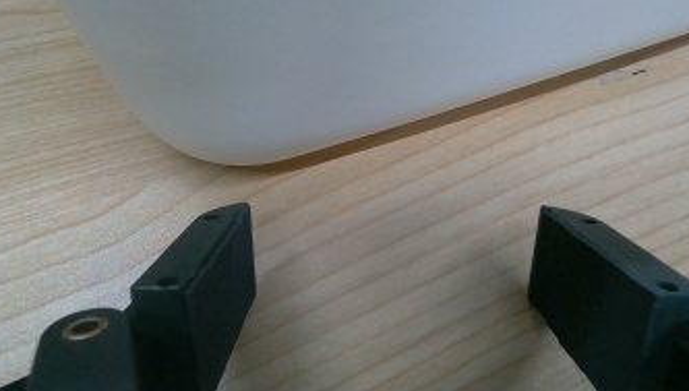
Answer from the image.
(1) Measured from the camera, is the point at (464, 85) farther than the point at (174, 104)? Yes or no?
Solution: Yes
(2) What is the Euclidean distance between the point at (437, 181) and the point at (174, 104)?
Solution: About 6.9 cm
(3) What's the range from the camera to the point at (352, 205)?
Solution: About 11.9 cm
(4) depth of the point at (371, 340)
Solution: About 10.1 cm
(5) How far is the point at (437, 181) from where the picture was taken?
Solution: About 12.3 cm
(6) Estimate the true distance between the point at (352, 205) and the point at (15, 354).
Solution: About 8.5 cm
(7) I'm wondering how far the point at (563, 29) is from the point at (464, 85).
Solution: About 2.7 cm
